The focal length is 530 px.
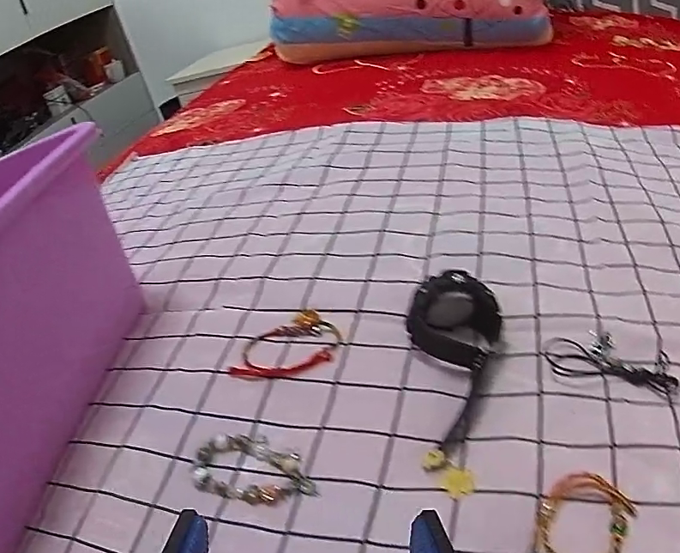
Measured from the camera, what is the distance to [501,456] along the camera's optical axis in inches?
11.32

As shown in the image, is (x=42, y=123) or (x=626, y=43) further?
(x=42, y=123)

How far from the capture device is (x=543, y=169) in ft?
1.907

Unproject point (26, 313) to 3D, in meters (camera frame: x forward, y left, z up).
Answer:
(0.322, 0.217, -0.015)

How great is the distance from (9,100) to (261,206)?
79.48 inches

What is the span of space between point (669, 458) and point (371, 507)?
187 millimetres

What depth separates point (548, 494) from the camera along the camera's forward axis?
10.23 inches

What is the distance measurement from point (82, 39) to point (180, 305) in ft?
7.780

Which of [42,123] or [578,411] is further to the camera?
[42,123]

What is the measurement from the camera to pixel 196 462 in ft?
1.059

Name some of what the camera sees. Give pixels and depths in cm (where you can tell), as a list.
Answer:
- gold bracelet (583, 527)
- tassel (455, 323): 36.4 cm
- red cord bracelet (293, 343)
- black cord (605, 364)
- beaded bracelet (254, 477)

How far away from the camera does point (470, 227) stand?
494 millimetres

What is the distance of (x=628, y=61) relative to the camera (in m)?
0.990

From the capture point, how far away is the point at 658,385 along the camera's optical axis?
12.09 inches

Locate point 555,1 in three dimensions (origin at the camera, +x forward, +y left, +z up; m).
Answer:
(1.472, -0.697, 0.948)

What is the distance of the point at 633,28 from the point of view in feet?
4.158

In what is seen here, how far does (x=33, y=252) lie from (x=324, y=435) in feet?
0.792

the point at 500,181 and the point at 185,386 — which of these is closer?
the point at 185,386
